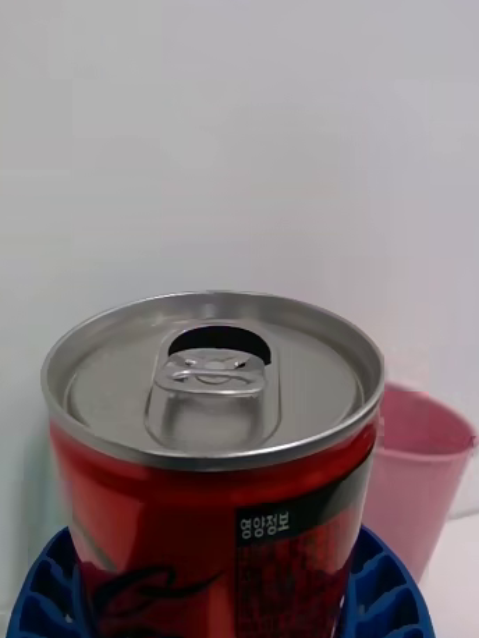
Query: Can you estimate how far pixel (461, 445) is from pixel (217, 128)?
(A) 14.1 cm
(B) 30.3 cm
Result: (B)
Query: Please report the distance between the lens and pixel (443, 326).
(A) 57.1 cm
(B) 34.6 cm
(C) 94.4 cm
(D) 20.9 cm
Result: (A)
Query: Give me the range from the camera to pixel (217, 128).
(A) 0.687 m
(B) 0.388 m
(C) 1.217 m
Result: (B)
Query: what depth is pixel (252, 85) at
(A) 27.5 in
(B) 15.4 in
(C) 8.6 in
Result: (B)
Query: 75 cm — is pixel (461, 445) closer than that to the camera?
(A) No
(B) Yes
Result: (B)
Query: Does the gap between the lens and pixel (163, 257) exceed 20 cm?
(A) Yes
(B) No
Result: (A)
